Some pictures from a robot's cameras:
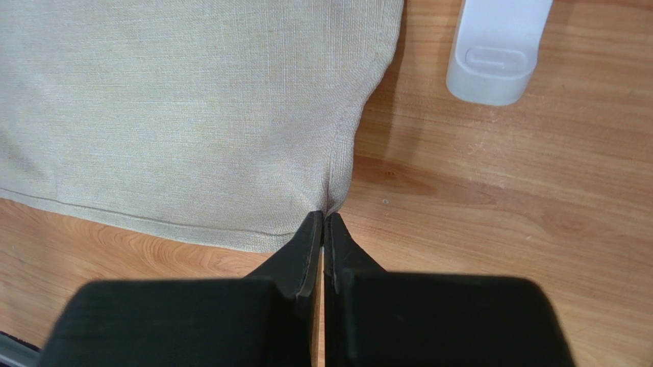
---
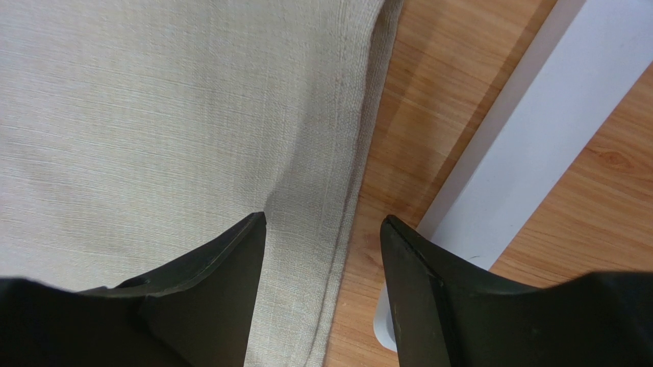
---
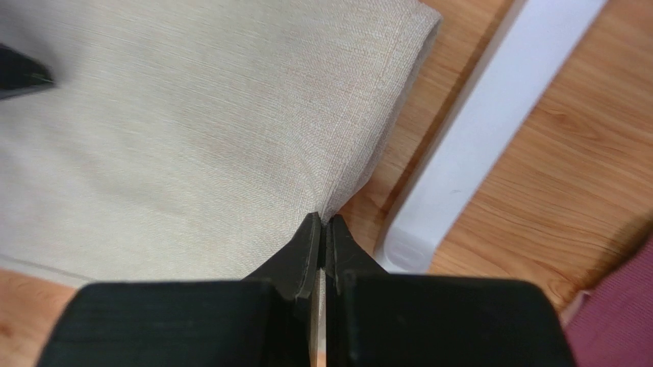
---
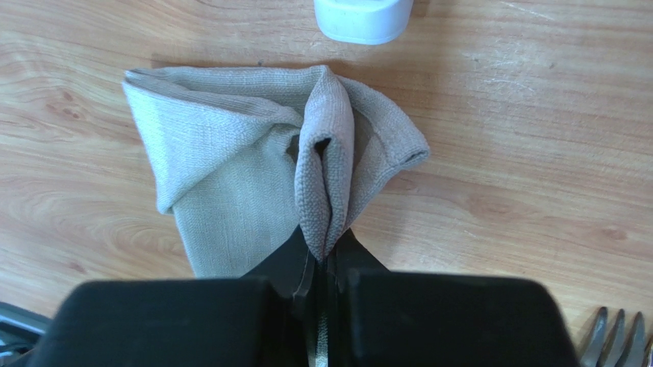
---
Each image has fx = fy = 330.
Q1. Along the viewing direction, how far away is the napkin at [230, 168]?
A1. Somewhere near 16.2 centimeters.

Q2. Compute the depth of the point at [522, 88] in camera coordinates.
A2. Close to 11.7 centimeters.

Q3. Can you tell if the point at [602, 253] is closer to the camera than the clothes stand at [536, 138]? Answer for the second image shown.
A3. no

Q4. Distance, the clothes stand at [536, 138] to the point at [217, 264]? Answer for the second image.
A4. 11.3 centimeters

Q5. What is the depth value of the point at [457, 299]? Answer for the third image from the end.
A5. About 6.3 centimeters.

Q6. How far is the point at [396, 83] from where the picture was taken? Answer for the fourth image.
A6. It's about 12.9 centimeters away.

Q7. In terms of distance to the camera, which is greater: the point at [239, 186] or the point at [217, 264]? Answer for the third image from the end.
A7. the point at [239, 186]

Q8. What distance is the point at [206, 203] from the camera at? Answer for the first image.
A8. I'd estimate 21.2 centimeters.

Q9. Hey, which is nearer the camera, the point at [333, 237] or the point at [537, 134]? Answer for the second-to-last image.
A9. The point at [333, 237] sits closer.

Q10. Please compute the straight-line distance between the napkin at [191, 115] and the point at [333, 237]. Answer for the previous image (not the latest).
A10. Roughly 13.5 centimeters.

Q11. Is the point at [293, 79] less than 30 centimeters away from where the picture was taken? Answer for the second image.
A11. yes

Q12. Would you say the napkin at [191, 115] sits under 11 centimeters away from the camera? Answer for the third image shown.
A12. no

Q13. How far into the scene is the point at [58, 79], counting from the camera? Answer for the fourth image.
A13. I'd say 17.8 centimeters.

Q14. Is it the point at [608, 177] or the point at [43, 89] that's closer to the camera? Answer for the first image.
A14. The point at [608, 177].

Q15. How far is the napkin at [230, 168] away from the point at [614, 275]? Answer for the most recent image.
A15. It's about 18.2 centimeters.

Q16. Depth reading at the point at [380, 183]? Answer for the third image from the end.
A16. The point at [380, 183] sits about 14.8 centimeters away.

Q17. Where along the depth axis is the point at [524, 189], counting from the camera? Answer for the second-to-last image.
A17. Its depth is about 18.9 centimeters.

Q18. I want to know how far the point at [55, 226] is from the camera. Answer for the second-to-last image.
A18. Approximately 23.5 centimeters.

